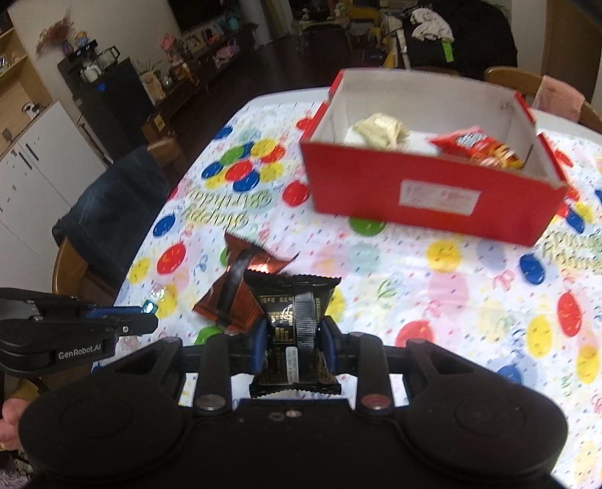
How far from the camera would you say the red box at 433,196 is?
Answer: about 24.8 cm
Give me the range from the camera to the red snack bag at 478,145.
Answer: about 26.8 cm
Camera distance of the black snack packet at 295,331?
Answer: about 13.6 cm
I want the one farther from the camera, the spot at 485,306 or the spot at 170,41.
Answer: the spot at 170,41
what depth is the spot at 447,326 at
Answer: about 23.1 cm
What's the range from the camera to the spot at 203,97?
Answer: about 262.6 cm
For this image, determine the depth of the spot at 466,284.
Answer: about 24.7 cm
